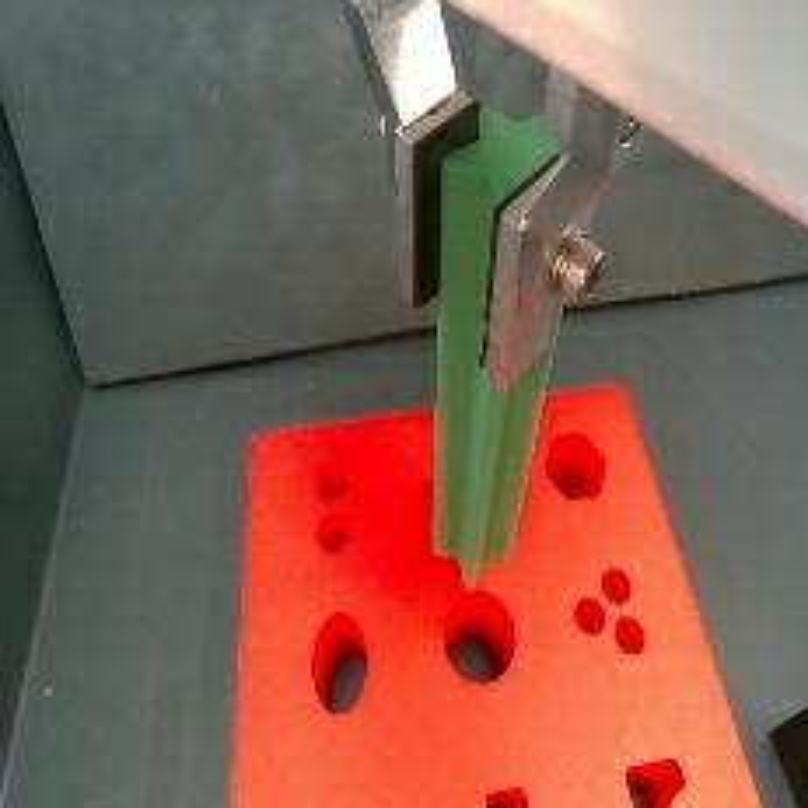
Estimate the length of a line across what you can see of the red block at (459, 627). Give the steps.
Actual size ≈ 22.9 cm
Edges: (243, 627), (701, 627)
Apparent size = 701 - 243 = 458 px
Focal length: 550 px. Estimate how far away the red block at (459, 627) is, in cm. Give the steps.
Depth = focal length · actual size / apparent size = 550 · 22.9 / 458 = 27.5 cm
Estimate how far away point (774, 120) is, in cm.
6.5
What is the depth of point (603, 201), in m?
0.415
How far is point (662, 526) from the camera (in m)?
0.298
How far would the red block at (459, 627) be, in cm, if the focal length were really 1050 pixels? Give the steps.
Depth = focal length · actual size / apparent size = 1050 · 22.9 / 458 = 52.5 cm
